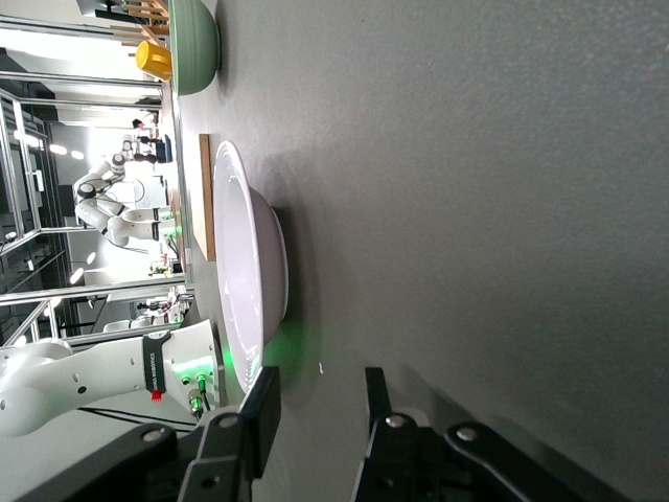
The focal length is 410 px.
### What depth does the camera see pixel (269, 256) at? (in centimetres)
It's about 27.8 centimetres away.

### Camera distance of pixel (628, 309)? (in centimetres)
Around 8.7 centimetres.

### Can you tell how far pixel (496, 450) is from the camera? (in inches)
4.0 inches from the camera.

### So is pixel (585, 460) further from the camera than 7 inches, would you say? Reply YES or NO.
NO.

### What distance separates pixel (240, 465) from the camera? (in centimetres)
Pixel (240, 465) sits about 9.9 centimetres away.

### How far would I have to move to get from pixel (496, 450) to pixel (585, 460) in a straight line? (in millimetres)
About 21 millimetres, straight-line.

